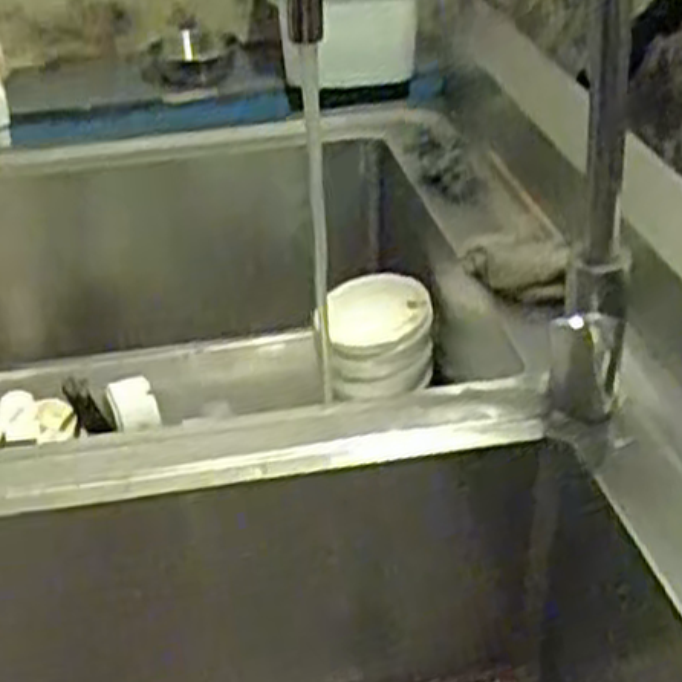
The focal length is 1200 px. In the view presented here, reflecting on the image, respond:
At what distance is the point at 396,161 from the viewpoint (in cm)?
122.6

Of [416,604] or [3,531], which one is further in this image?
[416,604]

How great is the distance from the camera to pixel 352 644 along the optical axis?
3.062 feet

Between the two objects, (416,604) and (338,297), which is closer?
(416,604)

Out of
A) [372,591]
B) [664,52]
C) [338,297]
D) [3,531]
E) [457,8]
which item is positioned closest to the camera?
[3,531]

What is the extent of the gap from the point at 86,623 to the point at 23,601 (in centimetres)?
5.2

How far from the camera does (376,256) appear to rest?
4.163ft

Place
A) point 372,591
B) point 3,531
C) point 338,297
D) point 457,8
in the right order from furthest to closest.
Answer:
point 457,8
point 338,297
point 372,591
point 3,531

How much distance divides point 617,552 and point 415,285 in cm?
40.5

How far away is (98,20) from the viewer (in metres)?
1.408

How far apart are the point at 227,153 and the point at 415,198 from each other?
0.752 ft

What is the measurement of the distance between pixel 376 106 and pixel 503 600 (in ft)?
2.063

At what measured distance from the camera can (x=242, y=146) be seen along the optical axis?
4.371 feet

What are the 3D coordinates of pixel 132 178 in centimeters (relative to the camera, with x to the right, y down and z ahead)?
(-23.3, -18.1, 135.1)

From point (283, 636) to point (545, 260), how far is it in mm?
375

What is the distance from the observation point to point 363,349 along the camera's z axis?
1.127 metres

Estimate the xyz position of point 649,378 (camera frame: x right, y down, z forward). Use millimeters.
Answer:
(222, 28, 873)

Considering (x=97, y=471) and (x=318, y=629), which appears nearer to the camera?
(x=97, y=471)

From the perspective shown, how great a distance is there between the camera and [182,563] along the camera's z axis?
0.866 metres

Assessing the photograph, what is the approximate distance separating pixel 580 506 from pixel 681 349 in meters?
0.134

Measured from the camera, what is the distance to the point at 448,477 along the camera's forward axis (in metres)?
0.855

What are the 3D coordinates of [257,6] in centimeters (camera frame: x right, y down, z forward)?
(-10.3, -40.8, 151.2)

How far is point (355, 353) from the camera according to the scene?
3.682 feet
